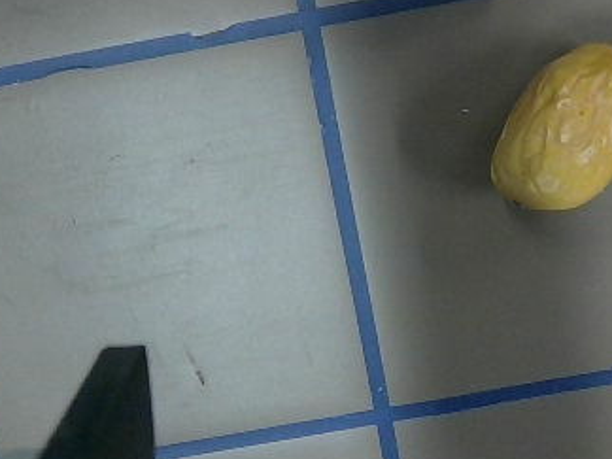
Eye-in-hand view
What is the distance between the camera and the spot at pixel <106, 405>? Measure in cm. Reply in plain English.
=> The camera is 12.4 cm from the spot at pixel <106, 405>.
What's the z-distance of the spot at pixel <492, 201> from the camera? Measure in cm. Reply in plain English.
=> Close to 48.3 cm.
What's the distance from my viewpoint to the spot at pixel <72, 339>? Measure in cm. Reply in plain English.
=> Maybe 50.9 cm.
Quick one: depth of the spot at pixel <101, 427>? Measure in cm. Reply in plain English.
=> Estimated at 11.8 cm.
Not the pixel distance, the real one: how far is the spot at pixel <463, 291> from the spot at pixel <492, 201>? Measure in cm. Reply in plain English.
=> I get 5.4 cm.
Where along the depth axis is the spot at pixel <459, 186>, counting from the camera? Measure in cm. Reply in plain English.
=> Depth: 48.2 cm.
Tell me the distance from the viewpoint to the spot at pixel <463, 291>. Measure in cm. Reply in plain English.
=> The camera is 49.4 cm from the spot at pixel <463, 291>.
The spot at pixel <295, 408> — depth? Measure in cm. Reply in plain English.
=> Roughly 51.2 cm.
